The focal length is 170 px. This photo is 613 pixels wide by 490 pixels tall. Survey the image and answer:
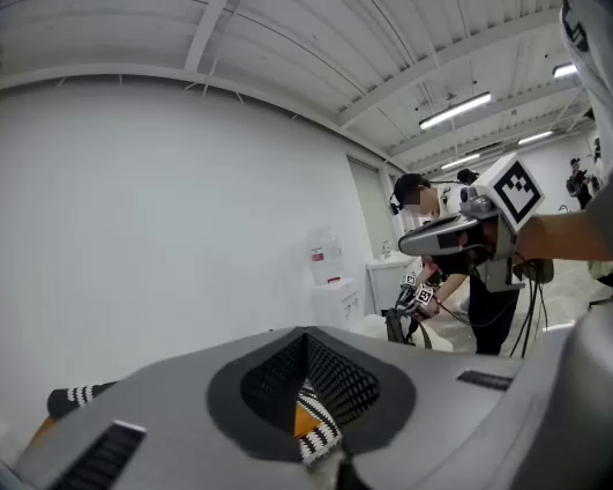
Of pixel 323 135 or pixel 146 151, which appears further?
pixel 323 135

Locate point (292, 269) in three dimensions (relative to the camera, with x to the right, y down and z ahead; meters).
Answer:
(-0.111, 0.203, 1.401)

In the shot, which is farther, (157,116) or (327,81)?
(327,81)

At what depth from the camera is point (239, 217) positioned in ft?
3.834

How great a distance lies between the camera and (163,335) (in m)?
0.718

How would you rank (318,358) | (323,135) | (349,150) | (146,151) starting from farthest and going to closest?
1. (349,150)
2. (323,135)
3. (146,151)
4. (318,358)

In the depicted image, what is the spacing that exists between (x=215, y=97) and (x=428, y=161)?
5087mm

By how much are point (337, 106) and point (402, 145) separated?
218.0 centimetres

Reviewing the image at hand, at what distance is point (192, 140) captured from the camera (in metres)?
0.995

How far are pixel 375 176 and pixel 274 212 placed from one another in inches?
122.61

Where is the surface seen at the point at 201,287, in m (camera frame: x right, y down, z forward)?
(-0.625, 0.258, 0.920)

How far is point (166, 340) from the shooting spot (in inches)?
28.53

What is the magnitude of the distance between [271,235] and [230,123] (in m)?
1.067

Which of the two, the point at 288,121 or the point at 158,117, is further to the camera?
the point at 288,121

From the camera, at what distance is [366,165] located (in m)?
3.353

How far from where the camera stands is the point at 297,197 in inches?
62.81

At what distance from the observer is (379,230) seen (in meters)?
3.071

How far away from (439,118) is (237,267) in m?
3.353

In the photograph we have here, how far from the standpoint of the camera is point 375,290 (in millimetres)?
2005

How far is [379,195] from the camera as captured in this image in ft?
11.335

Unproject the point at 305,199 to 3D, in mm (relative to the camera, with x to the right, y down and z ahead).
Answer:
(-8, -448, 1664)

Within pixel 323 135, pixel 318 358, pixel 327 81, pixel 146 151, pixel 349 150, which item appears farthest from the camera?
pixel 349 150

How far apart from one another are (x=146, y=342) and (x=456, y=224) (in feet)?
4.141
